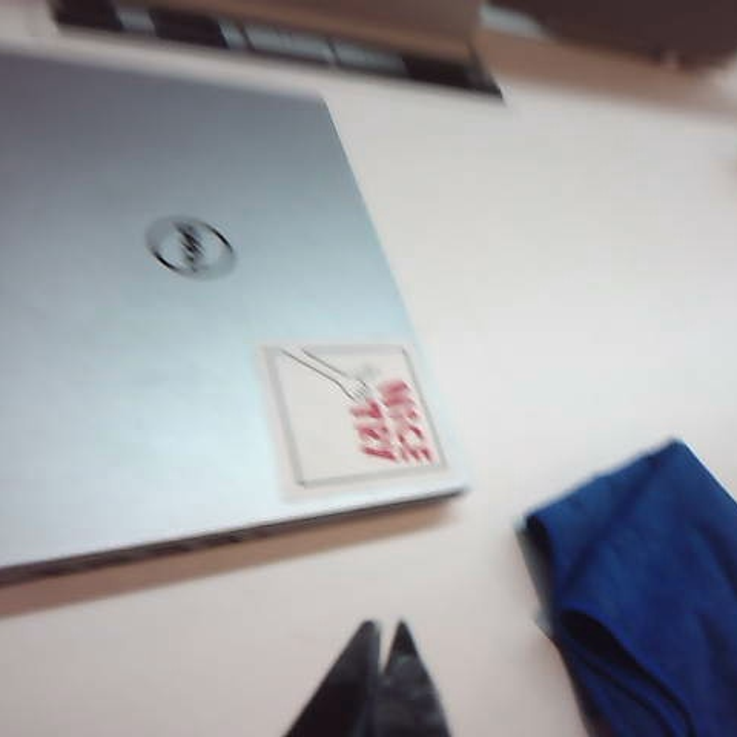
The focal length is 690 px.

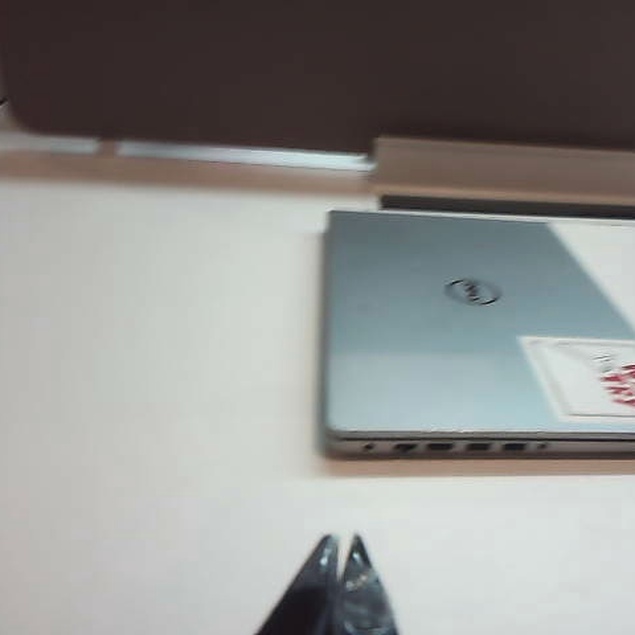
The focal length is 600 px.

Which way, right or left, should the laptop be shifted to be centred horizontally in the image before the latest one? right
